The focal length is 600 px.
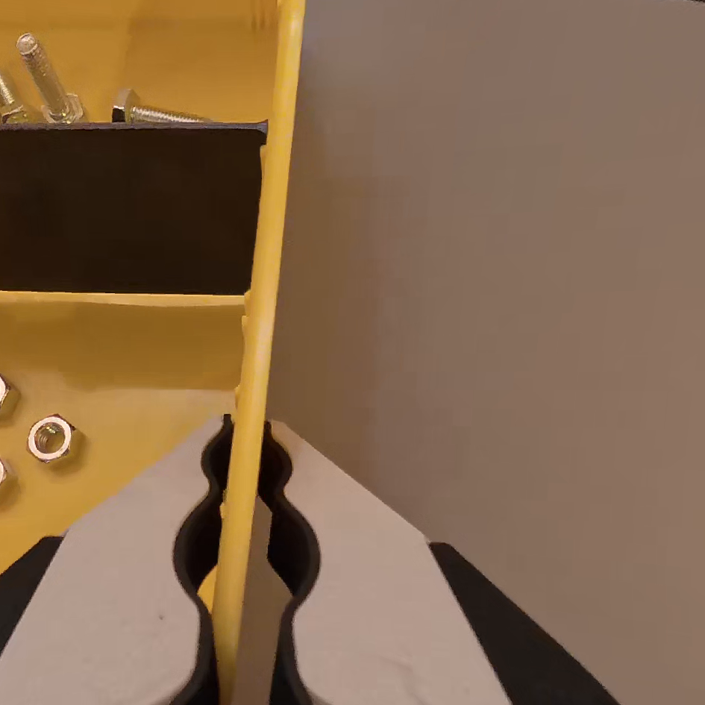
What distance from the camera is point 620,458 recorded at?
217 millimetres

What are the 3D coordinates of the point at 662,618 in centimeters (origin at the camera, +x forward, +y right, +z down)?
(19.4, 9.5, 8.6)

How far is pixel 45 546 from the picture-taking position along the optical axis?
8.2cm

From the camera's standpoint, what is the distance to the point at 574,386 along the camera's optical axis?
227mm

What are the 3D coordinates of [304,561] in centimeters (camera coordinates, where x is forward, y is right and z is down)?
(9.1, -0.8, 3.4)

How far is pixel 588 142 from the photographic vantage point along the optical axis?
0.271 meters

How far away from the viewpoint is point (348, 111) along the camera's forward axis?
0.273m

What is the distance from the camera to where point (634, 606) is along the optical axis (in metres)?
0.195

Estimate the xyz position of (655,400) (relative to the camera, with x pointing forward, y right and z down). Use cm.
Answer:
(22.7, 9.9, 2.2)

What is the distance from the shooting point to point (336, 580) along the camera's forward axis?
0.272 feet

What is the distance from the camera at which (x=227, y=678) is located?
9.2 centimetres

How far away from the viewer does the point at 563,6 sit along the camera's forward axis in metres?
0.299
